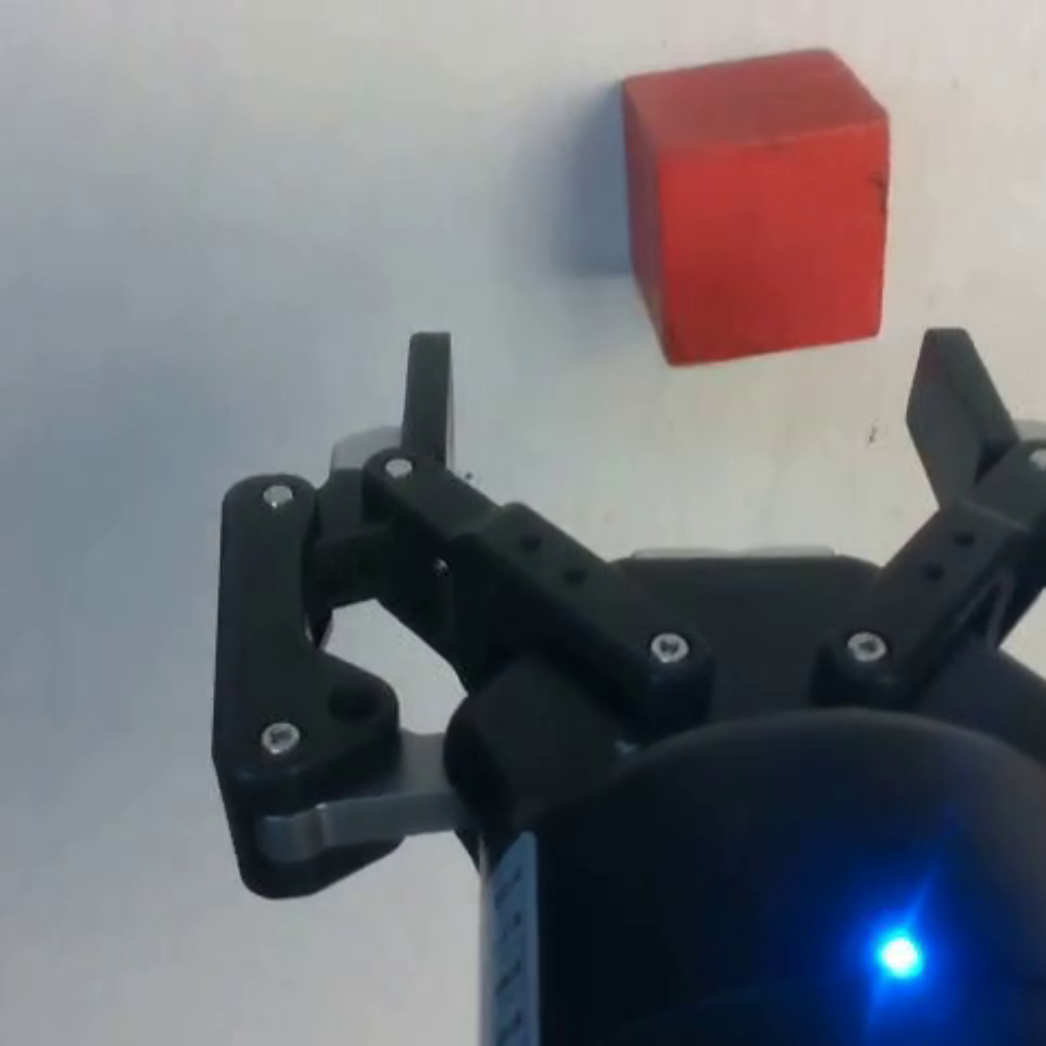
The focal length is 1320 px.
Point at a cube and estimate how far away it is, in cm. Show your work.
Location: (755, 203)
Edge pixels: (742, 61), (781, 352)
Size in pixels = sqrt((781 - 742)**2 + (352 - 61)**2) = 294 px
Actual size ~ 6.6 cm
Depth = focal length * actual size / size in pixels = 1320 * 6.6 / 294 = 29.6 cm
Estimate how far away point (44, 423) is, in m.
0.343
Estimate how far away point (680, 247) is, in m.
0.276
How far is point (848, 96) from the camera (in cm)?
27.6
